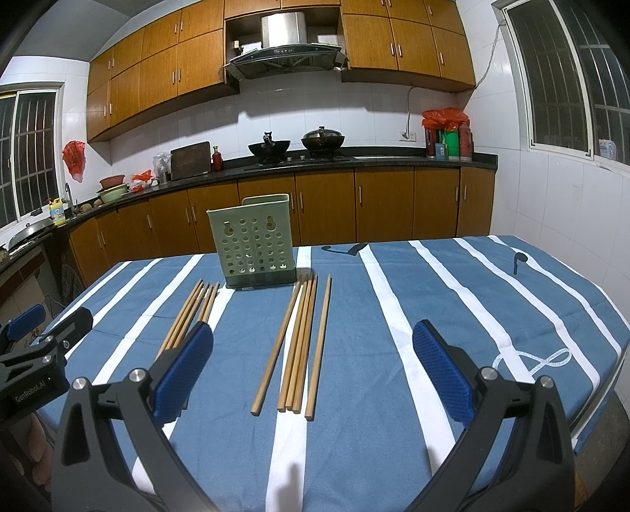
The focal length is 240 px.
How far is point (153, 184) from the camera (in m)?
1.91
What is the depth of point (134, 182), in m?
1.83
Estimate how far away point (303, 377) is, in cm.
23.6
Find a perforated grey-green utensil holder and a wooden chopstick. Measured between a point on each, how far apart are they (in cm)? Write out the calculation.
Perforated grey-green utensil holder: pixel (252, 233), depth ≈ 38.2 cm
Wooden chopstick: pixel (314, 384), depth ≈ 22.4 cm
Difference in the image plane ≈ 19.6 cm
Depth difference = 38.2 − 22.4 = 15.8 cm
Straight-line distance = √(difference in the image plane² + depth difference²) = √(19.6² + 15.8²) = 25.2 cm
